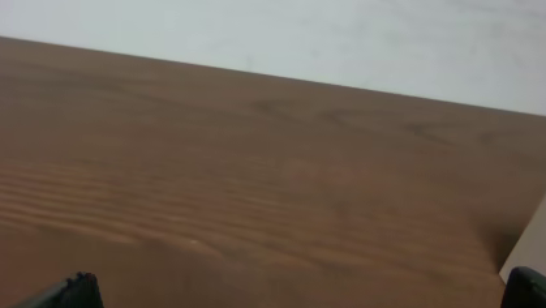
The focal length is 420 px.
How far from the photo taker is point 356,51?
0.585 meters

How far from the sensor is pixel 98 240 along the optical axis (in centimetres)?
31.9

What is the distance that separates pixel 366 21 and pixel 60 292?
54.3 centimetres

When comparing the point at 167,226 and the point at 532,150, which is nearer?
the point at 167,226

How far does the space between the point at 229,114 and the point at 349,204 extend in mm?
194

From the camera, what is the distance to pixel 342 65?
1.963 ft

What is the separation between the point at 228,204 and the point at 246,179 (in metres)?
0.042

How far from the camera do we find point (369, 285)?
0.313m

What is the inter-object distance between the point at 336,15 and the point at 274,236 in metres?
0.342

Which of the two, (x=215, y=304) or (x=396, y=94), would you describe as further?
(x=396, y=94)

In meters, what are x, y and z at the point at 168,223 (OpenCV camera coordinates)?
(-0.082, 0.055, 0.341)

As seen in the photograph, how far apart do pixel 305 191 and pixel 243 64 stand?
0.278 metres

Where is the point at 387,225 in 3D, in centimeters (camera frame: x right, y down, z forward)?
(10.2, 6.3, 37.2)

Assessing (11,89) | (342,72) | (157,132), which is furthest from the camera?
(342,72)

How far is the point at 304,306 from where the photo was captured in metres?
0.291

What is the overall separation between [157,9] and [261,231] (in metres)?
0.379

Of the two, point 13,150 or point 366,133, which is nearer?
point 13,150

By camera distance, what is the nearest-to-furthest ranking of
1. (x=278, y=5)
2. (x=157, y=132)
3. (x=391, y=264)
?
(x=391, y=264)
(x=157, y=132)
(x=278, y=5)

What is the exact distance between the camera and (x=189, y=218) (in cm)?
35.0

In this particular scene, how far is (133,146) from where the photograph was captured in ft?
1.400

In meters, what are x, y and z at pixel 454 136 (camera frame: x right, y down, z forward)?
(0.230, -0.022, 0.526)

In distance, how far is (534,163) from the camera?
0.493 meters

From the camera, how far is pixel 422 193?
41.6 centimetres
